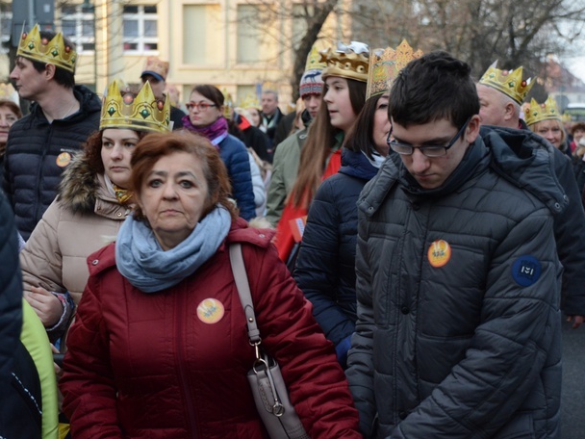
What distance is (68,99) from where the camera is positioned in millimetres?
6051

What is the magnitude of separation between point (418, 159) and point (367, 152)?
3.84 feet

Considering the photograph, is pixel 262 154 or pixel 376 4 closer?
pixel 262 154

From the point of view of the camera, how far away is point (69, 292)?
4313mm

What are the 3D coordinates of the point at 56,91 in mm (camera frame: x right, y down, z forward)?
(-1414, -763, 6031)

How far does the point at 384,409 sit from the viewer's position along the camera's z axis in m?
3.32

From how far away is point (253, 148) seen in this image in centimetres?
1319

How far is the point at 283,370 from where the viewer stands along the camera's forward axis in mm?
3398

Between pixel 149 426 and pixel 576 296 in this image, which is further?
pixel 576 296

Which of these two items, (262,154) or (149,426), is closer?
(149,426)

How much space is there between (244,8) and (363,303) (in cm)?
3646

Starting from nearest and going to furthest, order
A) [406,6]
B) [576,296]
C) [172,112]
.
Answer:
[576,296] → [172,112] → [406,6]

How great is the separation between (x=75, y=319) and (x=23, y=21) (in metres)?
4.50

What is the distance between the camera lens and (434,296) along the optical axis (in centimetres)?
313

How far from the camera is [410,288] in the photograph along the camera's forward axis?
3.19m

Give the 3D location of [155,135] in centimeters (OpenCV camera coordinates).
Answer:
(-49, -30, 361)

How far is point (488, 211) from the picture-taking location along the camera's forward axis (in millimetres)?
3090

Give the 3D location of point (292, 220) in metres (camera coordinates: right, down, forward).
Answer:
(0.00, 0.01, 4.94)

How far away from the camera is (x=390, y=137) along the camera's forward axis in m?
3.34

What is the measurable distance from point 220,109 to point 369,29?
53.6ft

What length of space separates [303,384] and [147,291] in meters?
0.60

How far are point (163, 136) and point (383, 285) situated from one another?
3.14 feet

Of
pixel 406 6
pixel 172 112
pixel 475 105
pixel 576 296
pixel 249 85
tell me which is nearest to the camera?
pixel 475 105
